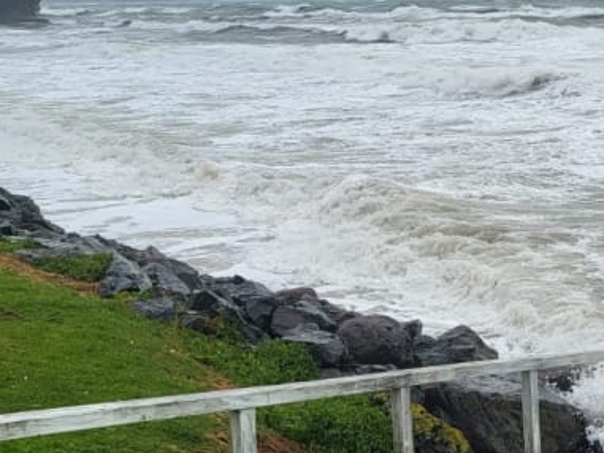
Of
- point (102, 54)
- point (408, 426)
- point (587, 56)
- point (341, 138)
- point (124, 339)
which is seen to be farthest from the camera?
point (102, 54)

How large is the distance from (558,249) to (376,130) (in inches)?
541

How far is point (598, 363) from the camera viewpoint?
9.76m

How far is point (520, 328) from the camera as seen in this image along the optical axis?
13.1 meters

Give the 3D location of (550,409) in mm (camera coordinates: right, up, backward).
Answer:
(1945, -1434, -9317)

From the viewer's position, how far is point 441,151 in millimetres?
25741

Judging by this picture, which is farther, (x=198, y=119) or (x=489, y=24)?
(x=489, y=24)

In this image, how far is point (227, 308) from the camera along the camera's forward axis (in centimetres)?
1142

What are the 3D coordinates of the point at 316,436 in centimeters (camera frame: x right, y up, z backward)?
(9, -140, -810)

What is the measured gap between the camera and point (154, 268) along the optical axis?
13354mm

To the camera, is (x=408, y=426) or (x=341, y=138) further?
(x=341, y=138)

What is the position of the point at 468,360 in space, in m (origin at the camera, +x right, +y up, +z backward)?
(1.45, -1.17, -10.49)

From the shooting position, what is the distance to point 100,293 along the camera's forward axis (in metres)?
11.9

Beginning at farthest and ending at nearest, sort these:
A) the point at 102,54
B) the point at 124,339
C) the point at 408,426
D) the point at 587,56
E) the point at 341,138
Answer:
1. the point at 102,54
2. the point at 587,56
3. the point at 341,138
4. the point at 124,339
5. the point at 408,426

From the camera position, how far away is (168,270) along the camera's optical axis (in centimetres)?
1358

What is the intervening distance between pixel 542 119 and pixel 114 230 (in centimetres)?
1563

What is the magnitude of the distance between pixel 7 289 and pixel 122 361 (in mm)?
2637

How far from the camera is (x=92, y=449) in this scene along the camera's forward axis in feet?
22.9

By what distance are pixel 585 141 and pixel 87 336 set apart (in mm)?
19286

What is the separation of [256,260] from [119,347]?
23.9 feet

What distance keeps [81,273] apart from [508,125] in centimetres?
1913

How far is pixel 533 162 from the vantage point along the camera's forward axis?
24.2 meters

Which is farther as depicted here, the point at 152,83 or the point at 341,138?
the point at 152,83
